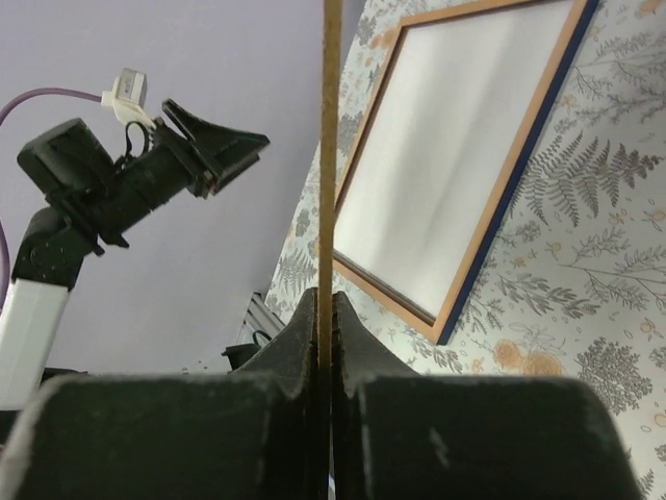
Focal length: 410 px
**Question:** Depth estimate for the surface at (663, 185), please. Reply in plain English.
**Answer:** Relative to the camera, the surface at (663, 185) sits at a depth of 35cm.

**Question:** nearer the camera? the surface at (518, 38) or the surface at (281, 356)
Reply in plain English.
**Answer:** Comparing the surface at (518, 38) and the surface at (281, 356), the smaller distance from the camera belongs to the surface at (281, 356).

**Question:** Depth to the surface at (419, 143), please. Reply in plain English.
**Answer:** The surface at (419, 143) lies at roughly 61cm from the camera.

**Question:** The surface at (57, 269) is how far from the camera? Reply in plain English.
**Answer:** From the viewpoint of this photo, the surface at (57, 269) is 43cm away.

